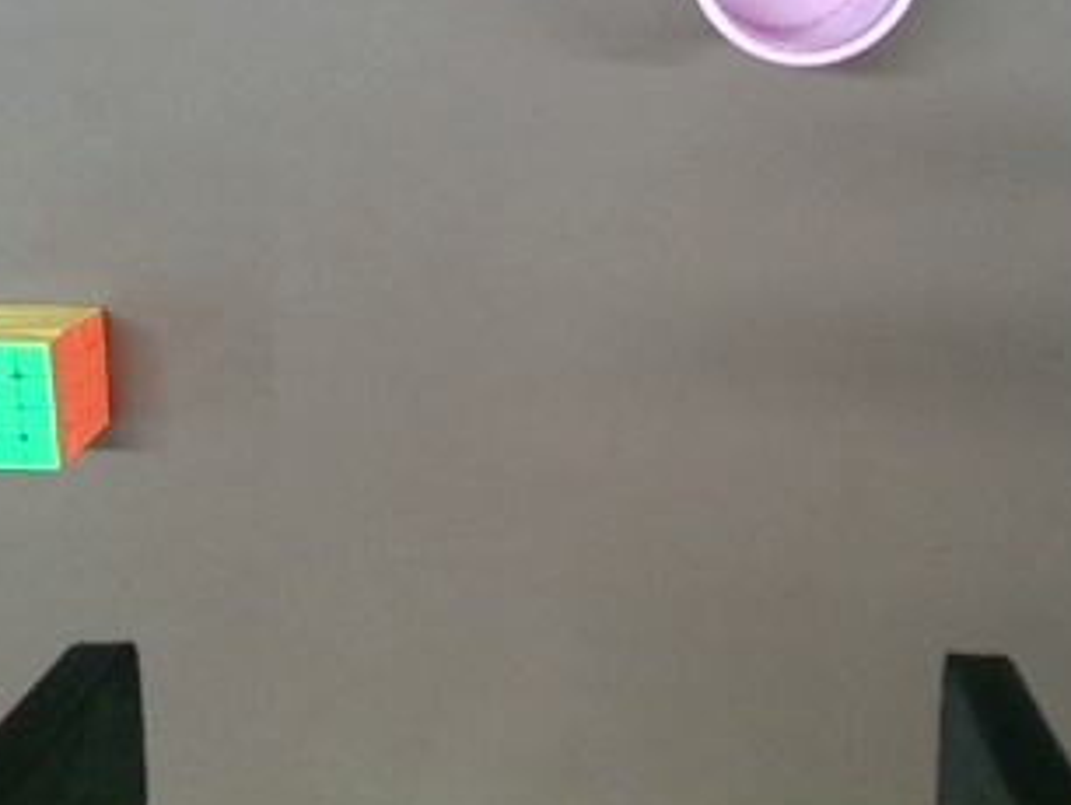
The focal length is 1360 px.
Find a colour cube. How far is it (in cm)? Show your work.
Location: (12, 372)
Edge pixels: (14, 306), (14, 467)
Span in pixels = 467 − 306 = 161 px
Real span ≈ 7.4 cm
Distance from the camera = focal length × real span / span in pixels = 1360 × 7.4 / 161 = 62.5 cm
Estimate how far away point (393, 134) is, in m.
0.624
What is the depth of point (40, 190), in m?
0.634
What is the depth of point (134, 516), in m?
0.669
